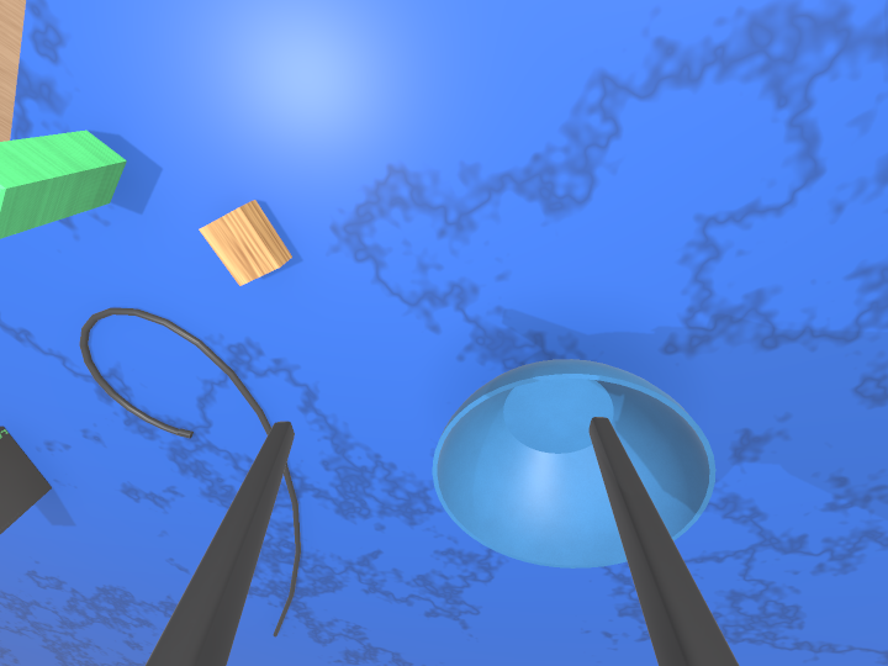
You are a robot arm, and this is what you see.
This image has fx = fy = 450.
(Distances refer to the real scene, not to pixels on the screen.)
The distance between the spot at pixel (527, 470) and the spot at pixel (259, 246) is 19.8 centimeters.
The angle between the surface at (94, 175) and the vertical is 0 deg.
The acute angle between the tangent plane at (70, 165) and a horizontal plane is 90 deg.
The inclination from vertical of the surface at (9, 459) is 0 deg.
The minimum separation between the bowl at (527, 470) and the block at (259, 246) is 11.3 centimeters.
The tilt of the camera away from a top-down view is 31 deg.
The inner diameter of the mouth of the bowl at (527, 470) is 12.6 centimeters.
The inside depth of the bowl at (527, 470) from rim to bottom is 5.2 centimeters.
